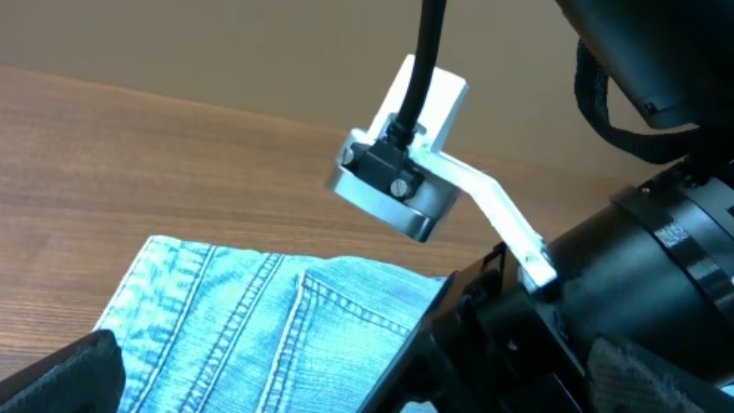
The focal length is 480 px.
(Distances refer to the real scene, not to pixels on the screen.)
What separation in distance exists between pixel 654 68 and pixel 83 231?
36.0 cm

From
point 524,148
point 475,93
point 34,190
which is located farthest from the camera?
point 524,148

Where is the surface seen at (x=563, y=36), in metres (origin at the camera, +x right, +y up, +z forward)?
(0.260, 0.226, 0.628)

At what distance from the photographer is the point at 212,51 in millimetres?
549

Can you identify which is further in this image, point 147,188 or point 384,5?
point 384,5

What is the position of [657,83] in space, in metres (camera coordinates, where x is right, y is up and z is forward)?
(0.076, 0.032, 0.124)

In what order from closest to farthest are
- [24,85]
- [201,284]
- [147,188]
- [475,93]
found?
[201,284] → [147,188] → [24,85] → [475,93]

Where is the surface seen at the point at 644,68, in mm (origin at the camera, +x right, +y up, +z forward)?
(73, 36, 124)

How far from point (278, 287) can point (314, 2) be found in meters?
0.375

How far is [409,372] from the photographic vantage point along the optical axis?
0.436 feet

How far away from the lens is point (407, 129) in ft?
0.493

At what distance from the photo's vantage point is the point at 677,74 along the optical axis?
0.394ft

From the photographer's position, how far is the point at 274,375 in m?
0.262

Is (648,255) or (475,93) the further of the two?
(475,93)

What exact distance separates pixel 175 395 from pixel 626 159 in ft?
2.552

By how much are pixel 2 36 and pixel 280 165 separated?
0.329 meters

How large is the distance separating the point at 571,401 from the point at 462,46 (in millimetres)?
559

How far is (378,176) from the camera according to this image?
0.152m

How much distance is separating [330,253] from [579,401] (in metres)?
0.307

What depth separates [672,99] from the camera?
0.407 feet

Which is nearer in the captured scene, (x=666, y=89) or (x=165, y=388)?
(x=666, y=89)

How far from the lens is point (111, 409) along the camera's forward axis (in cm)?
9.3

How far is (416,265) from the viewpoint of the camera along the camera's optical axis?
0.435m
